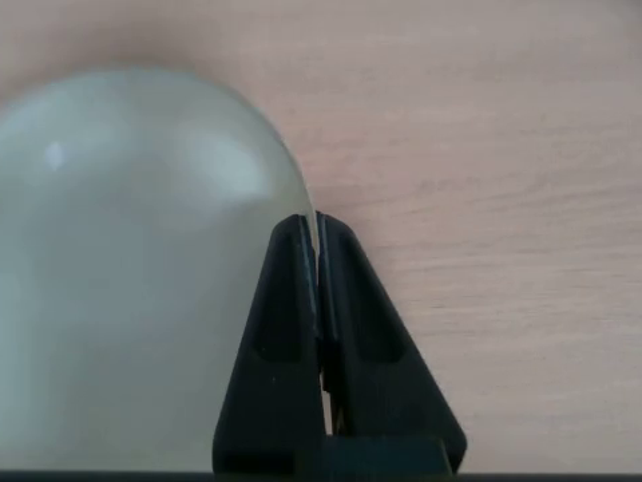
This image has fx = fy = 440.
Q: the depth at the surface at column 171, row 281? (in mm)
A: Somewhere near 175 mm.
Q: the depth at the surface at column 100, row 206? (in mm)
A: Somewhere near 181 mm.
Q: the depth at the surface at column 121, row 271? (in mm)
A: Somewhere near 176 mm.
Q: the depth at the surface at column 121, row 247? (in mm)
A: Somewhere near 178 mm.
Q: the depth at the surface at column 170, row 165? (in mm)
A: Somewhere near 180 mm.
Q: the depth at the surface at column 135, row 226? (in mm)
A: Somewhere near 179 mm.
